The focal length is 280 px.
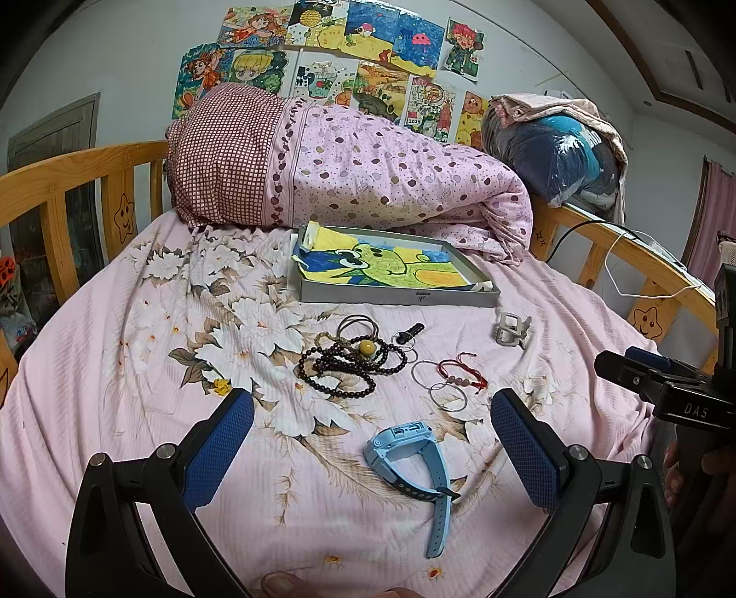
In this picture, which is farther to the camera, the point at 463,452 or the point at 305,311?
the point at 305,311

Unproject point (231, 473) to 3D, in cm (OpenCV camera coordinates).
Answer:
(-10.2, 12.1, 16.5)

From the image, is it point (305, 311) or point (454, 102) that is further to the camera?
point (454, 102)

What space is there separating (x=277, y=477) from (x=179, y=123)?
0.858m

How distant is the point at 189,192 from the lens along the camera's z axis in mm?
477

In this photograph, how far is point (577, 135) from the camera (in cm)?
53.3

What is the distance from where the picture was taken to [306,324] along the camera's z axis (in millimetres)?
348

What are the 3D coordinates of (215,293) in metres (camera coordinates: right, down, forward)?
(-0.216, -0.024, 0.355)

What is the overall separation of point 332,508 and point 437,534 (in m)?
0.078

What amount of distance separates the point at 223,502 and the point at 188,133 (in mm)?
697

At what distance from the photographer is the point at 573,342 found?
0.403 m

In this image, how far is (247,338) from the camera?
277mm

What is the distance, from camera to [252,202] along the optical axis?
1.733 ft

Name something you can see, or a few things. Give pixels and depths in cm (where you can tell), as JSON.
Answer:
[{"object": "red cord bracelet", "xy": [460, 373]}, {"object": "grey shallow box", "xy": [391, 295], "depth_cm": 41.3}, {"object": "yellow bead", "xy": [367, 349], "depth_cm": 30.0}, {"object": "light blue watch", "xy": [414, 460], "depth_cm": 20.9}, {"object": "rolled pink dotted quilt", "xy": [359, 170], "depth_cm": 53.9}]

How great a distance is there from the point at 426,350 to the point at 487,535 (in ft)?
0.766

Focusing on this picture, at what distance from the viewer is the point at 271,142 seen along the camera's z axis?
50.3 cm

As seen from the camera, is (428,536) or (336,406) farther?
(336,406)

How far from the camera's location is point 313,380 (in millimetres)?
266
